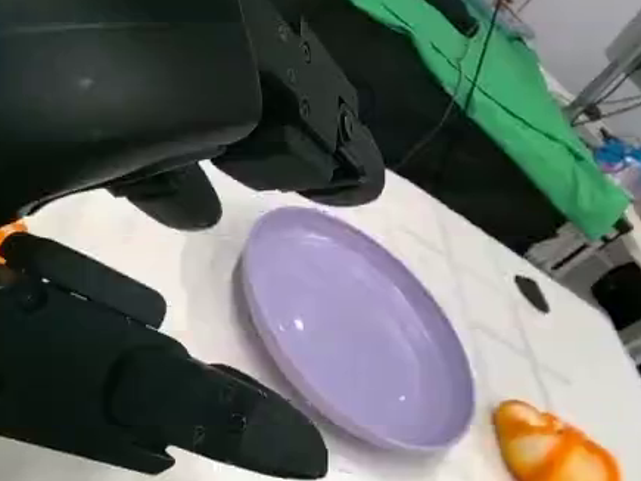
So how far away from us is the spot at column 433, row 269 in this picture? Answer: 58.7 centimetres
From this vantage point, how far off is the plate at column 352, row 329? Answer: 41.7 centimetres
Given the spot at column 288, row 264 and the spot at column 332, row 16, return the one farther from the camera. Answer: The spot at column 332, row 16
